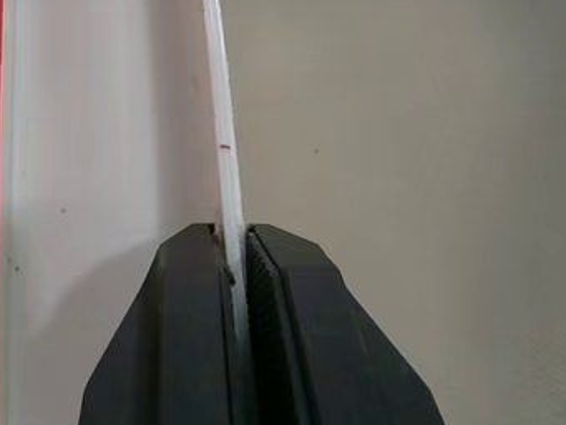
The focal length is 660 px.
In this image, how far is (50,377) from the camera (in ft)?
0.322

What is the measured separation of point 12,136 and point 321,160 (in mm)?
57

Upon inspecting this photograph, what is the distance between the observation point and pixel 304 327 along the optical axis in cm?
6.9

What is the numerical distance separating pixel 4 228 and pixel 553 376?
94mm

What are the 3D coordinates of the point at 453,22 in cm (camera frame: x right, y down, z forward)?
(3.4, -3.9, 13.9)

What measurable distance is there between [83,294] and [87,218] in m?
0.013

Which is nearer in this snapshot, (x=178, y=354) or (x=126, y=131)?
(x=178, y=354)

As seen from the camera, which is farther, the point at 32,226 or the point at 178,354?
the point at 32,226

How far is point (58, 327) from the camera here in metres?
0.101

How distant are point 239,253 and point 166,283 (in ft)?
0.050

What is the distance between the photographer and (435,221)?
0.122 meters

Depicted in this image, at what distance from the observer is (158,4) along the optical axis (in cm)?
12.6

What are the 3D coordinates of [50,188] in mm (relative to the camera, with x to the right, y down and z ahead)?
(-40, -4, 110)

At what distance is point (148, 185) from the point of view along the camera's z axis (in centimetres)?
11.2

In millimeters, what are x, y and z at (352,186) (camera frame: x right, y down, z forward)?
(12, -5, 123)

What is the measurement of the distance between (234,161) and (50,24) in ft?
0.172

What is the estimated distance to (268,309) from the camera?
75 mm

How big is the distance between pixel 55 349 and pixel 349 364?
54 millimetres

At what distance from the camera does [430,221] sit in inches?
4.78

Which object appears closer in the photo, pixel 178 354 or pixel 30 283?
pixel 178 354

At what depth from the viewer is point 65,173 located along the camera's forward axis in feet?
0.365
